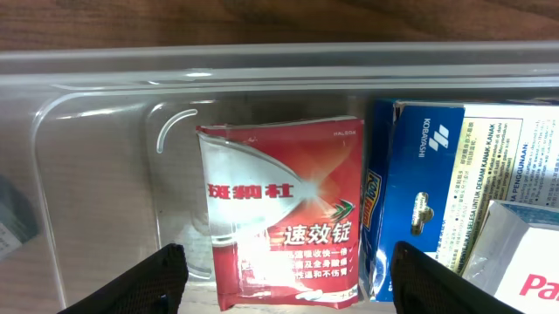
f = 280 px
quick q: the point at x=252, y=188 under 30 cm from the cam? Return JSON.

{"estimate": true}

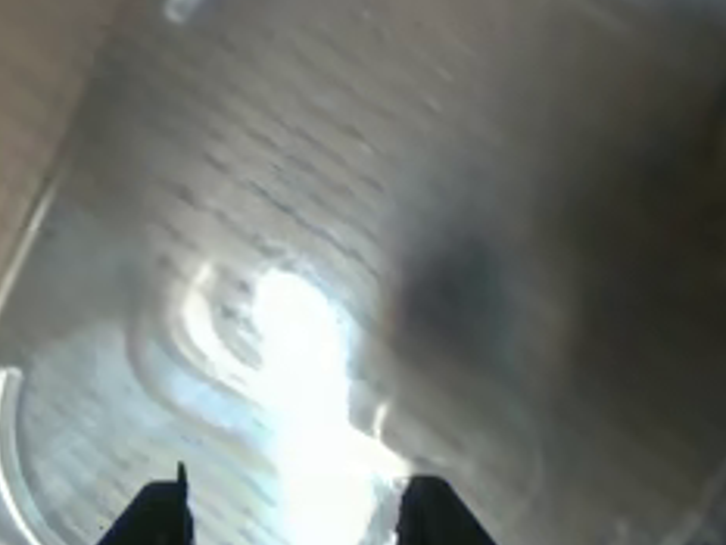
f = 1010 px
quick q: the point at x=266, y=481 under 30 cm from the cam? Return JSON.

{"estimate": true}

